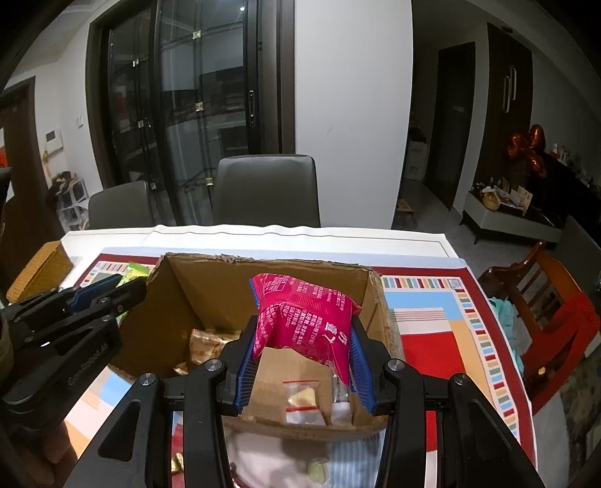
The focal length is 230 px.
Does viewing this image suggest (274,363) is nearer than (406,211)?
Yes

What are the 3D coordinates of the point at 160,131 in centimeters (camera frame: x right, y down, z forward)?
(-94.3, -83.5, 114.5)

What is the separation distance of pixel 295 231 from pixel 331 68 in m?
0.919

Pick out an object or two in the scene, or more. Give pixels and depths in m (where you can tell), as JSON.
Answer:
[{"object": "pink snack bag", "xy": [304, 318], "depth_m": 0.099}, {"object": "gold wrapper", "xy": [205, 347], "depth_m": 0.256}, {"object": "small clear zip bag", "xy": [302, 397]}]

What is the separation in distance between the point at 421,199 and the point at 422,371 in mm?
2763

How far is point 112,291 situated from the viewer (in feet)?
0.374

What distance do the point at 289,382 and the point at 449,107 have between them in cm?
328.3

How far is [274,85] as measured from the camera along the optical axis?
0.983 meters

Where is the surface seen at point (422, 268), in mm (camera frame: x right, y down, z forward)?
(253, 21, 449)

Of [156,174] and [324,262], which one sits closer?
[324,262]

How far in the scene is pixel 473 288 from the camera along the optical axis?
39.3cm

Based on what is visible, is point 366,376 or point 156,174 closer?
point 366,376

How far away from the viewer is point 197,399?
0.185 ft

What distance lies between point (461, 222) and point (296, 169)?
2.148 meters

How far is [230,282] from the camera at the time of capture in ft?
0.815

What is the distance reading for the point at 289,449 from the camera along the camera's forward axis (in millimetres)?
198

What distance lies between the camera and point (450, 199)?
7.600ft

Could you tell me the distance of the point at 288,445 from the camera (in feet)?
0.661
